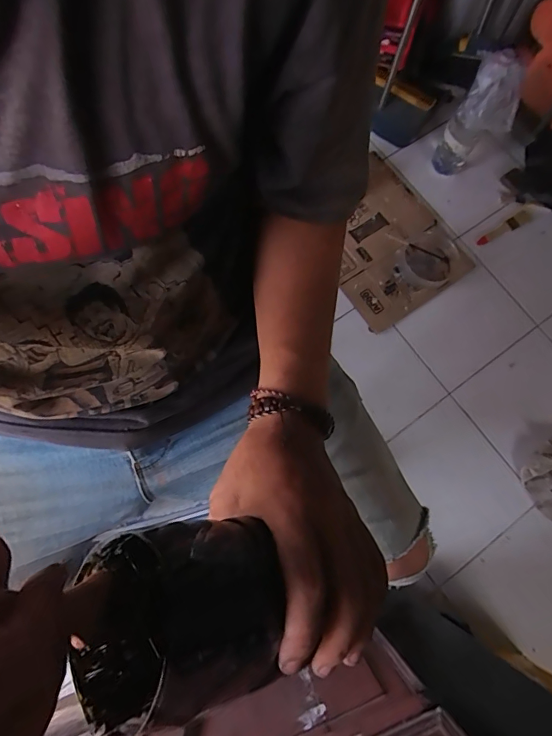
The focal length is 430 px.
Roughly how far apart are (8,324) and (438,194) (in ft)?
3.926

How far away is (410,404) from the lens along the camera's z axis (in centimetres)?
103.1

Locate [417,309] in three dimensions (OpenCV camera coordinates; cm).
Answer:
(34.0, -14.0, 102.6)

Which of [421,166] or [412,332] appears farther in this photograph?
[421,166]

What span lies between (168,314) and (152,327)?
0.014 m

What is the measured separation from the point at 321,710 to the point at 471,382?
29.73 inches

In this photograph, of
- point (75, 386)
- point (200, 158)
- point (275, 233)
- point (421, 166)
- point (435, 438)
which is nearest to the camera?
point (200, 158)

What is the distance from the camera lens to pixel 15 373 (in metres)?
0.290

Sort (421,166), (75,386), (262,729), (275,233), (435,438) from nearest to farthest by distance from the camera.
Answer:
(75,386) < (275,233) < (262,729) < (435,438) < (421,166)

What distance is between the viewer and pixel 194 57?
17.4 cm

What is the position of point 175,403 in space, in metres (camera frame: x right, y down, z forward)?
(-0.085, 0.030, 0.365)

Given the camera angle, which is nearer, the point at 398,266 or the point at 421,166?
the point at 398,266

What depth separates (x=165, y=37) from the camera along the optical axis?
165 mm

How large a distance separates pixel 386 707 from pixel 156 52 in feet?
1.814

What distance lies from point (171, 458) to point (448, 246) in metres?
0.930

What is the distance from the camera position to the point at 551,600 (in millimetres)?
905

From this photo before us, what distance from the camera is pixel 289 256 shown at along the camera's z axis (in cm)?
32.0

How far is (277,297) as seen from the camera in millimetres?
318

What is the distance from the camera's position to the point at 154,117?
186 mm

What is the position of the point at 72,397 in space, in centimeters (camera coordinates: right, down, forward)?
(-15.2, 2.2, 32.0)

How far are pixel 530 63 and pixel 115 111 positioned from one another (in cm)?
139.1

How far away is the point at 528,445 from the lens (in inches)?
38.33

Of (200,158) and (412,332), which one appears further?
(412,332)
